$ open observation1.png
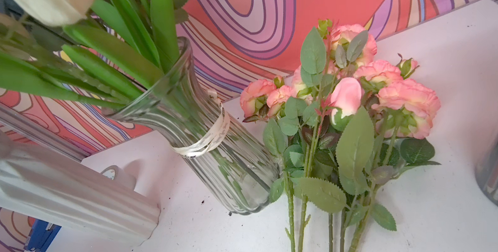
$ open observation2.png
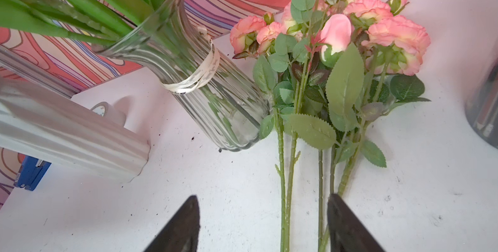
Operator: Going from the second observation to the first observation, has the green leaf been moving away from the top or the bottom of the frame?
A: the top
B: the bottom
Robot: A: the top
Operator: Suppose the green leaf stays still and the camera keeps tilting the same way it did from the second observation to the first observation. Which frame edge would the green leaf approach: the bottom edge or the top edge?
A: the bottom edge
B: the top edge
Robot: A: the bottom edge
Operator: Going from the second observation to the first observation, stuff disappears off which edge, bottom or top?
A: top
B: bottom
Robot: B: bottom
